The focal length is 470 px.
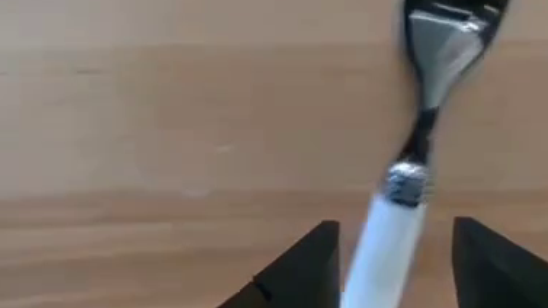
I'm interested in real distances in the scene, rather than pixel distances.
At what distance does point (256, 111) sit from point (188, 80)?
17mm

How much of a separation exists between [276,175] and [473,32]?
0.057 m

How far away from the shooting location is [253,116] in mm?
112

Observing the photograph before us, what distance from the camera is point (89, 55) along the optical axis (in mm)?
111

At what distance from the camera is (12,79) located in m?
0.116

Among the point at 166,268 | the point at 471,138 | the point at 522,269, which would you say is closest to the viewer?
the point at 522,269

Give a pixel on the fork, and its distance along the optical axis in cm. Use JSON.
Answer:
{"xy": [420, 135], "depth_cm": 10.8}

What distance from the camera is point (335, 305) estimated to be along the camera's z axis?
8.7 cm

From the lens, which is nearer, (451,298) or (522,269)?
(522,269)

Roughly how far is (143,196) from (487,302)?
0.084 m

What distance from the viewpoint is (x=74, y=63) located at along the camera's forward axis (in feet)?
0.369

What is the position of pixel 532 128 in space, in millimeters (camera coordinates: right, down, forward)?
(62, -6, 105)

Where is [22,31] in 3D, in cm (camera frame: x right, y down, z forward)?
(-5.3, -2.6, 11.1)

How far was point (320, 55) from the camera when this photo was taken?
10.5 cm

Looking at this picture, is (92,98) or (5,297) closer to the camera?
(92,98)

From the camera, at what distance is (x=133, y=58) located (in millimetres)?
111

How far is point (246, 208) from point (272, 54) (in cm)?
3.9

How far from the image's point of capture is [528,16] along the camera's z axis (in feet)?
0.316
